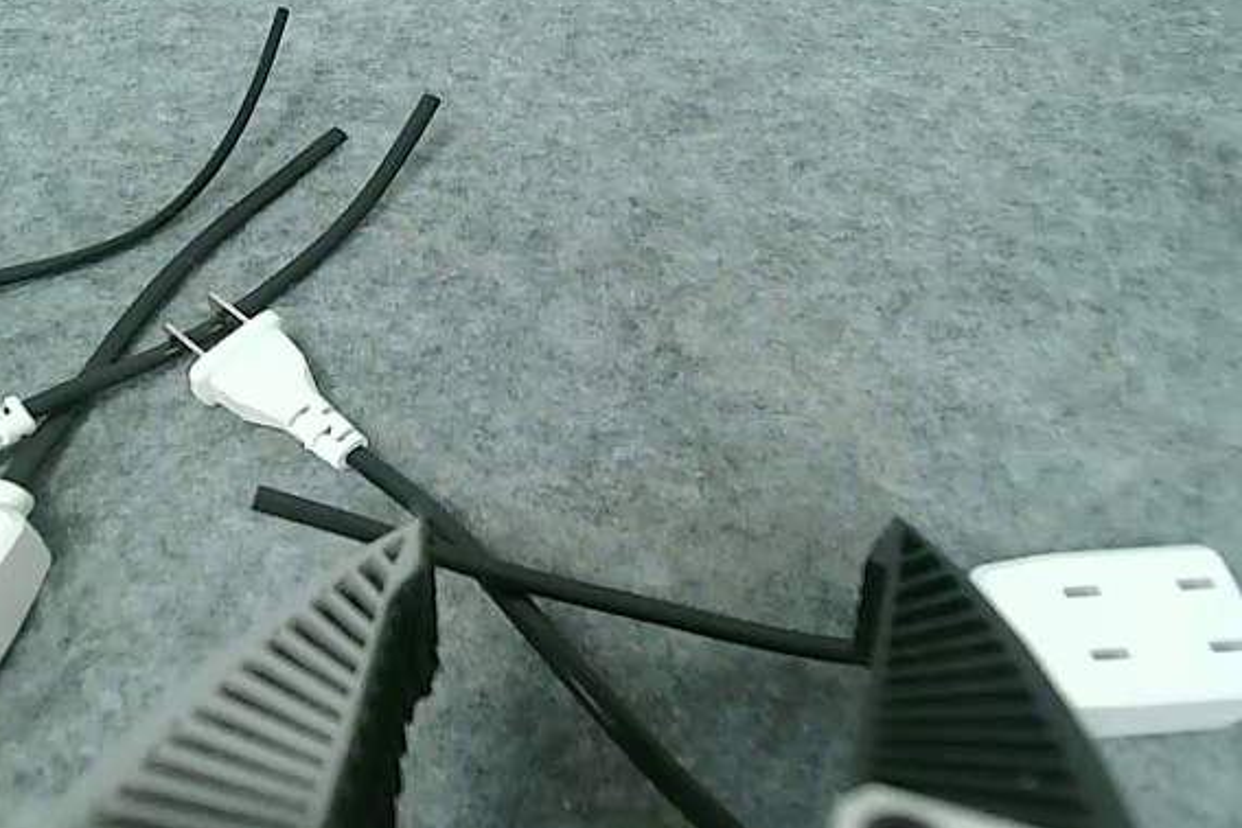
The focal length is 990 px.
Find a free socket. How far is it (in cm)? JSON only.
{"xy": [1116, 636], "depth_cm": 17.4}
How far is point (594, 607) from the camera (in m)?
0.18
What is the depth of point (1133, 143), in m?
0.28
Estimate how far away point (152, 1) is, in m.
0.31
